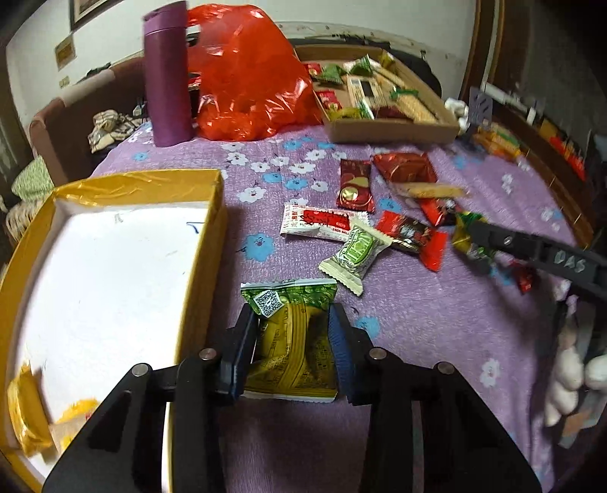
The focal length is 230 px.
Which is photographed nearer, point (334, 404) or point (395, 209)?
point (334, 404)

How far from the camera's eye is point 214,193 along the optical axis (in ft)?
0.505

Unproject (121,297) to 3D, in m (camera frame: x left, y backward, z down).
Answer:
(0.132, -0.143, 0.038)

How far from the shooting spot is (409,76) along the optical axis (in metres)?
0.312

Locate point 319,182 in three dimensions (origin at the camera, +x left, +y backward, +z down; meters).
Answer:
(-0.028, -0.225, -0.066)

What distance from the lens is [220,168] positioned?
0.240 metres

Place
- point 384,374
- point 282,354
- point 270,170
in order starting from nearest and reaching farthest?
point 384,374
point 282,354
point 270,170

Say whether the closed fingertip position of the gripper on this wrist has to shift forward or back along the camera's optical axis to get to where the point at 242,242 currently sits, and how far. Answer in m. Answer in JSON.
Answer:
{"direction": "forward", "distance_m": 0.052}

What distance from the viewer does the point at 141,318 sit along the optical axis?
0.136 metres

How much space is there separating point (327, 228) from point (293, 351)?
0.343ft

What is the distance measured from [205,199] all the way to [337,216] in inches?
4.51

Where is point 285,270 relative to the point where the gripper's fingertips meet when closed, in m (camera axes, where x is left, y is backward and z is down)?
(0.004, -0.038, -0.019)

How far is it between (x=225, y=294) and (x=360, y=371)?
0.364 ft

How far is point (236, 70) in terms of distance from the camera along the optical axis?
23.0cm

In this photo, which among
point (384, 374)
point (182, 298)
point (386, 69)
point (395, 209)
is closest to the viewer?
point (384, 374)

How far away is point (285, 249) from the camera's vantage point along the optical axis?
7.07 inches

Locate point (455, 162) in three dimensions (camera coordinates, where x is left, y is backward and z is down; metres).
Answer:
(-0.245, -0.269, -0.129)

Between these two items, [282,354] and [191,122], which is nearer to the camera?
[282,354]

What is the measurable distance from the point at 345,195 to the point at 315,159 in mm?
71

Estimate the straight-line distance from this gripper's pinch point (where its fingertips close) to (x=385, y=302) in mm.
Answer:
70

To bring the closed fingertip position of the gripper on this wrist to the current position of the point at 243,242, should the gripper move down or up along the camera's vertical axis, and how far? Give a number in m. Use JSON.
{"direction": "up", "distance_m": 0.040}

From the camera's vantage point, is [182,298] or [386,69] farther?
[386,69]

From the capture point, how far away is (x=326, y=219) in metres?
0.181

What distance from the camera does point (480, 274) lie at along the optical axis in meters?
0.164

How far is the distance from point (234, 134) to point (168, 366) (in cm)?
26.8

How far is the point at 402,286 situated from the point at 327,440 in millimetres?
120

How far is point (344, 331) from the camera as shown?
91 millimetres
